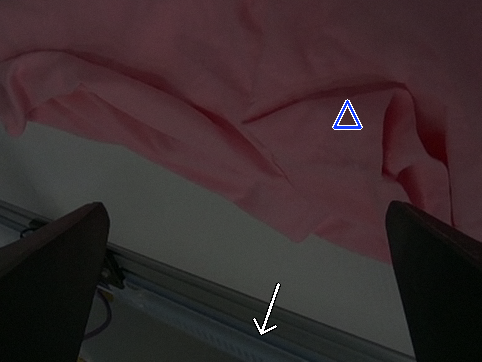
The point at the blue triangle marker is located 110 millimetres from the end effector's fingertips.
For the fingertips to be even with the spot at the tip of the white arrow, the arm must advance 102 millimetres.
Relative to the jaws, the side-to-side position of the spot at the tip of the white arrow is 14 millimetres to the right.
